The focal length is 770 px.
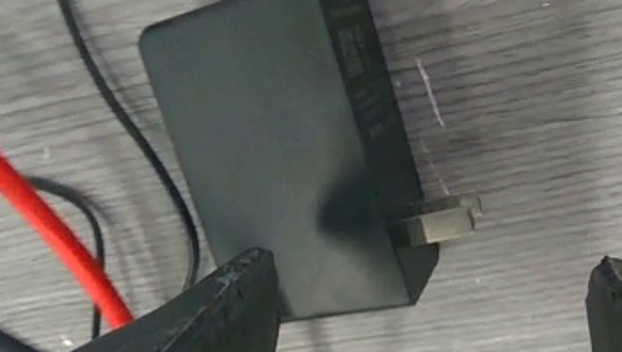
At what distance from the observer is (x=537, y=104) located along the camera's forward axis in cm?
17.4

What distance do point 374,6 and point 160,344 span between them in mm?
105

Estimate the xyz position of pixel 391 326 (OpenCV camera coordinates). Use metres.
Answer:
(0.022, 0.039, 0.201)

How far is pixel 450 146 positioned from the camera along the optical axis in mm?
183

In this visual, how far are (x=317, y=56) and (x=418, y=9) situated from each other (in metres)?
0.036

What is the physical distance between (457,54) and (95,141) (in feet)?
0.323

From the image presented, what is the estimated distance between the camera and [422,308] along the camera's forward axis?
19.7 centimetres

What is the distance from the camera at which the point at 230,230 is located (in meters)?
0.173

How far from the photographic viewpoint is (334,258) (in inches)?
6.50

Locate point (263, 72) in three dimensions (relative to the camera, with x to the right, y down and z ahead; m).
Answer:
(-0.009, -0.021, 0.160)

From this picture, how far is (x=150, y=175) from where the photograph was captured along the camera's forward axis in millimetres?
211

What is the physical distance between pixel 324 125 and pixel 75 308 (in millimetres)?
110

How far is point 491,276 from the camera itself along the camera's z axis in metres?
0.188

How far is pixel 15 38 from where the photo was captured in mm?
213

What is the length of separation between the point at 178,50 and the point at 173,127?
1.6 cm

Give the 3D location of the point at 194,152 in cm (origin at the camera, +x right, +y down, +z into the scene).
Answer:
(-2.4, -0.5, 17.2)

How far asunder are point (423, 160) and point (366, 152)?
0.033 meters

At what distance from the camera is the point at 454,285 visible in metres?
0.192
